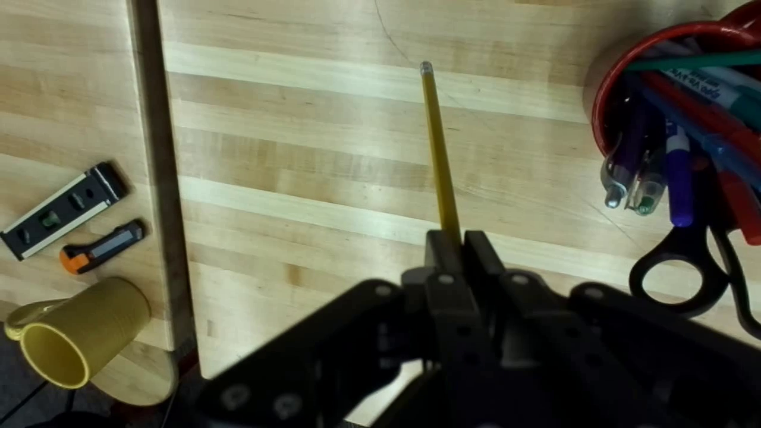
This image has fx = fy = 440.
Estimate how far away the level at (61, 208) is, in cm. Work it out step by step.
Actual span ≈ 4.4 cm
Endpoints: (53, 195), (75, 228)
Apparent span = √((75 − 53)² + (228 − 195)²) = 40 px
Distance = focal length × actual span ÷ apparent span = 440 × 4.4 ÷ 40 = 48.4 cm
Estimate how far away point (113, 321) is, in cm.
51.6
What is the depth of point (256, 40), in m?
0.381
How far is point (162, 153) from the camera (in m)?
0.472
